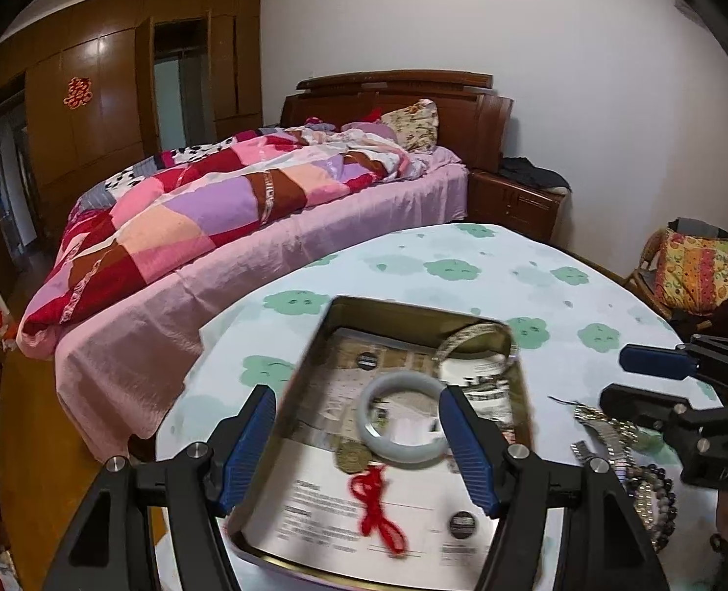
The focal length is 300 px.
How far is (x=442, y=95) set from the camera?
153.9 cm

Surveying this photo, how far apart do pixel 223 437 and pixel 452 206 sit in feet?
5.18

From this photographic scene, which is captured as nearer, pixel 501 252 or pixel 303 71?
pixel 501 252

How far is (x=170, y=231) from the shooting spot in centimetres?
63.5

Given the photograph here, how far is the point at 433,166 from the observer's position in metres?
1.46

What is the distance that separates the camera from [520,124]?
1.47m

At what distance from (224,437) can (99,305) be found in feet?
2.33

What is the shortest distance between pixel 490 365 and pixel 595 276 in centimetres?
29.1

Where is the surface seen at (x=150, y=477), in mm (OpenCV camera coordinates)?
(-60, 50, 57)

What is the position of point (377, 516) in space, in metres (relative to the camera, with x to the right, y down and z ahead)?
(0.009, 0.126, 0.139)

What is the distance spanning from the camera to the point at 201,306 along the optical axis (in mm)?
665

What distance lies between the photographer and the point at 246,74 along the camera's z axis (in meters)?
2.52

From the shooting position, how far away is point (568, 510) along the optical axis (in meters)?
0.06

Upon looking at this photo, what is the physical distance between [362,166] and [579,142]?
1333 millimetres

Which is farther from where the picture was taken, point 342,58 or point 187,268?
point 342,58

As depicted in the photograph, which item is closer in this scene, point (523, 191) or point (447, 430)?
point (447, 430)

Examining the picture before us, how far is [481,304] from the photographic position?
1.024 feet

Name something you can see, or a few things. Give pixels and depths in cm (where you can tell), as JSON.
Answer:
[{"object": "gold metal tin", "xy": [315, 355]}, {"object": "red cord", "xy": [377, 510]}, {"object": "silver bangle", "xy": [469, 335]}, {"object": "wooden nightstand", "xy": [514, 204], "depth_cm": 140.9}, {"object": "bead string", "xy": [651, 493]}, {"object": "bright cushion", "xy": [696, 272]}]
